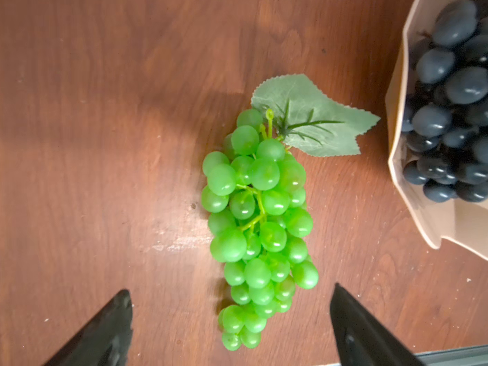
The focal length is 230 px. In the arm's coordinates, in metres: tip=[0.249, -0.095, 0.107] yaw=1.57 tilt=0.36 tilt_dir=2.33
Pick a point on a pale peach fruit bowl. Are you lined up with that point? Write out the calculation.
Pale peach fruit bowl: pixel (468, 234)
Spot straight below the gripper: (207, 219)
Gap right in the picture ~ 0.213 m
Gap up in the picture ~ -0.028 m
Picture right, in the arm's axes = (cos(yaw), sin(yaw)) = (cos(1.57), sin(1.57)) = (0.001, 1.000)
Picture up, in the arm's axes = (-sin(yaw), cos(yaw)) = (-1.000, 0.001)
Move = gap right * picture right + gap up * picture up = 0.213 * (0.001, 1.000) + (-0.028) * (-1.000, 0.001) = (0.028, 0.213) m
Target = tip + move = (0.249, -0.095) + (0.028, 0.213) = (0.277, 0.118) m
Length of the move = sqrt(0.028**2 + 0.213**2) = 0.215 m
Lined up (within 0.02 m)? 0.215 >= 0.02, so no
